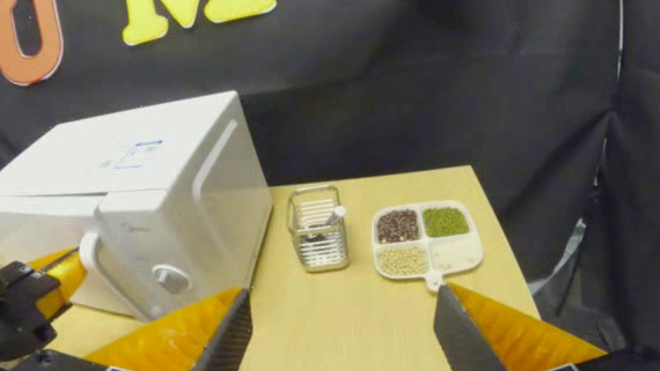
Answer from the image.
Query: Give me the range from the camera to the spot at (602, 116). In m, please. No need to be exact. Just the number.
Result: 0.70
Query: Compute the depth of the spot at (368, 91) in camera coordinates. In m, please. No need to be exact. Just the number.
Result: 0.72
Query: How much more remote from the camera is the spot at (627, 299) than the spot at (132, 145) (m)? No need to be exact. Just the number.
Result: 0.32
Query: Is it the spot at (163, 370) or the spot at (606, 177) that's closer to the camera?
Result: spot at (163, 370)
Query: what is distance of the spot at (407, 158) to the camera
In m, please. No need to be exact. Just the number.
Result: 0.81
Query: Calculate the distance from the spot at (132, 145) to the spot at (606, 177). In m, please. No need to be exact. Just the number.
Result: 1.05
